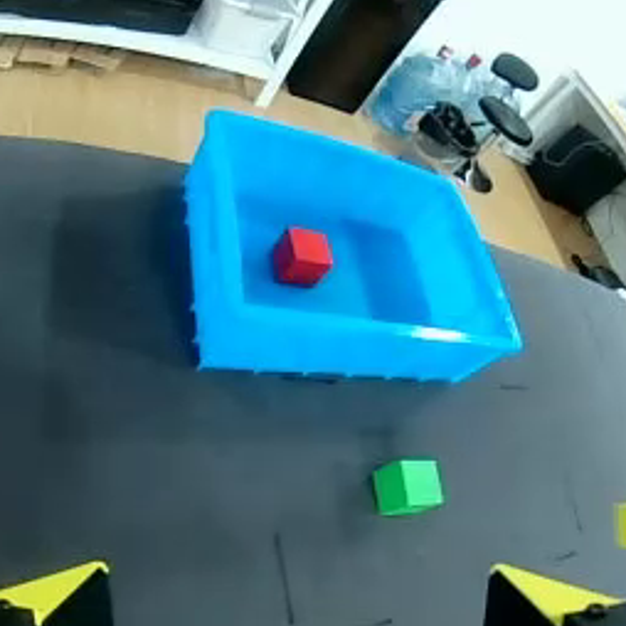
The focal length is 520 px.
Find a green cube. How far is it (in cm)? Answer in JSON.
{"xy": [407, 484], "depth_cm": 30.3}
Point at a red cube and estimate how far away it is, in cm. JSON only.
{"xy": [304, 260], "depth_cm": 34.0}
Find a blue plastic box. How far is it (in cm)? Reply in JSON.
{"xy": [412, 309], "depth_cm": 41.7}
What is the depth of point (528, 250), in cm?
215.6
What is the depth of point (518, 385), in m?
0.450
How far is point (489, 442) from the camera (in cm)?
39.7
